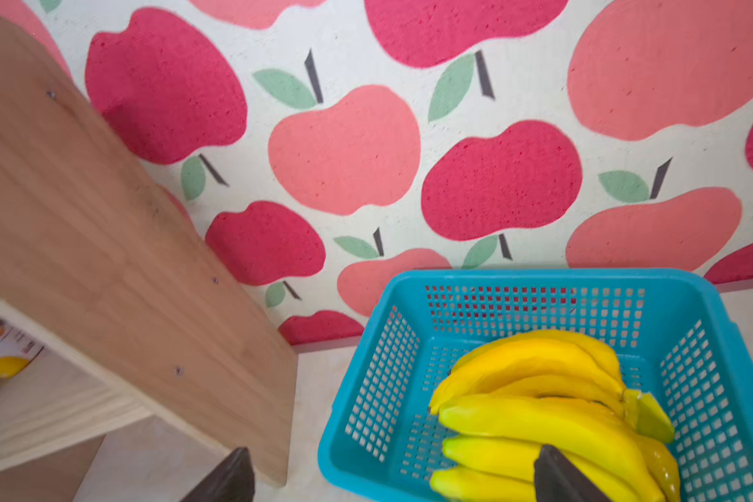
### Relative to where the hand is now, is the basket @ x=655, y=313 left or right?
Right, as far as I can tell.

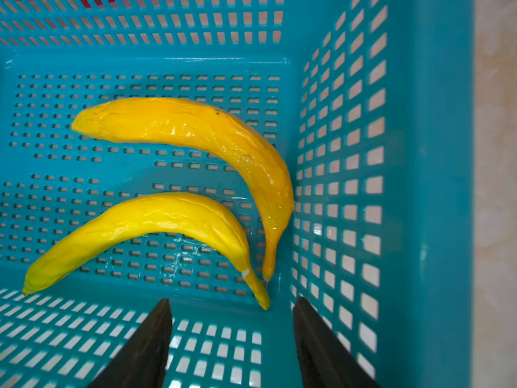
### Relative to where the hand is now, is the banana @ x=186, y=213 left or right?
Left, as far as I can tell.

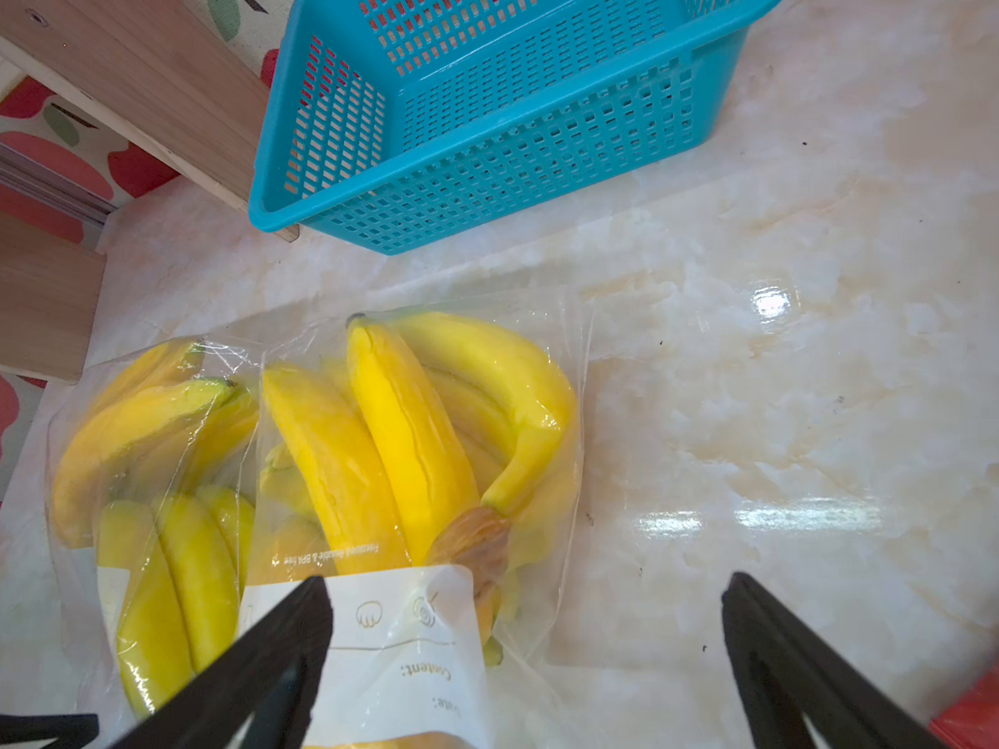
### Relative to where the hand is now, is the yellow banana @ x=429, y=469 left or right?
Left, as far as I can tell.

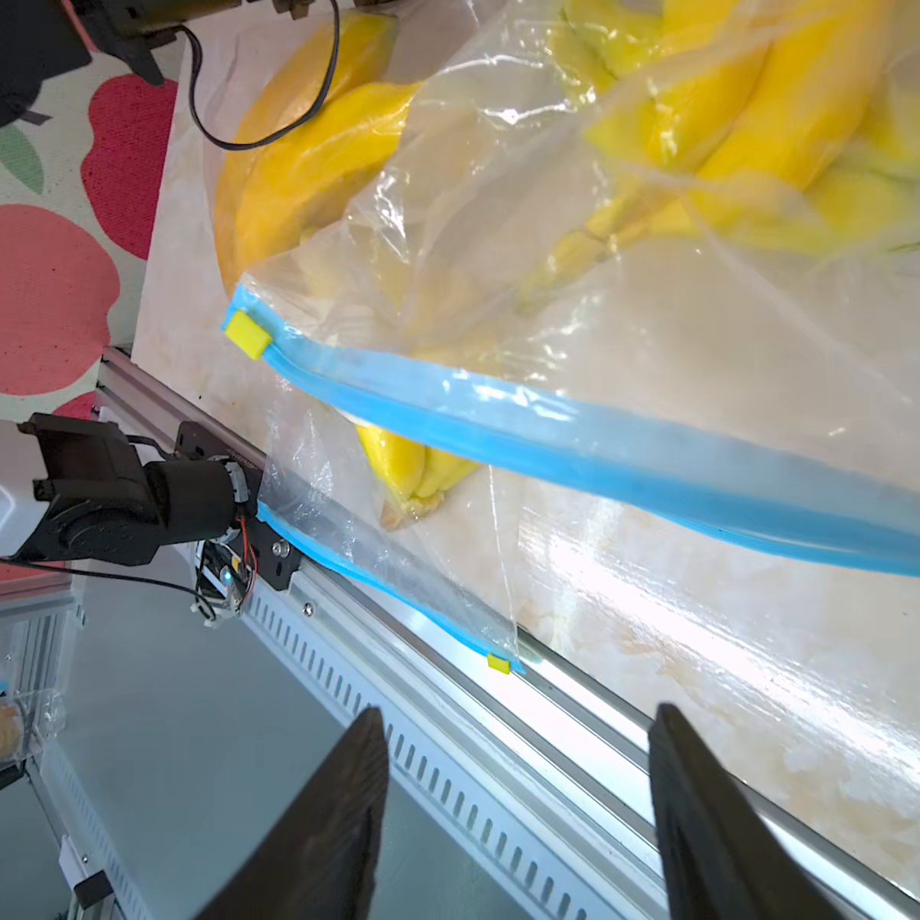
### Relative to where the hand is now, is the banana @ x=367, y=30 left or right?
Left, as far as I can tell.

